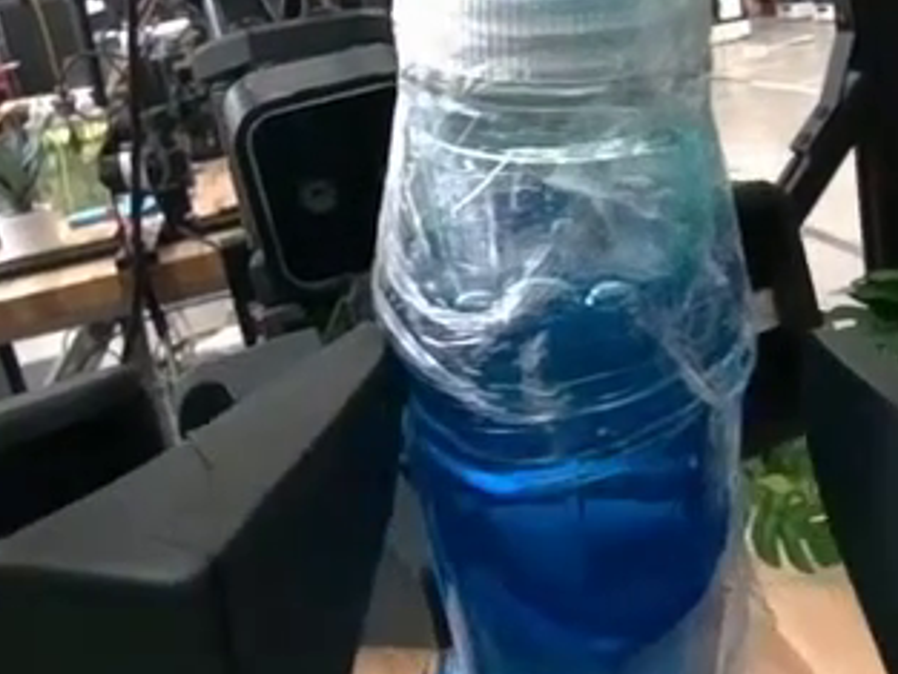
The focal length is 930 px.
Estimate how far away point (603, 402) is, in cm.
9.3
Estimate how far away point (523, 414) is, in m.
0.093
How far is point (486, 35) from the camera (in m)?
0.090
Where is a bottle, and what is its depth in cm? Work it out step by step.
Pixel: (560, 282)
Edges: (376, 270), (740, 251)
Span in pixels = sqrt((740 - 376)^2 + (270 - 251)^2) = 364 px
Real span: about 3.9 cm
Distance = focal length * real span / span in pixels = 930 * 3.9 / 364 = 10.0 cm
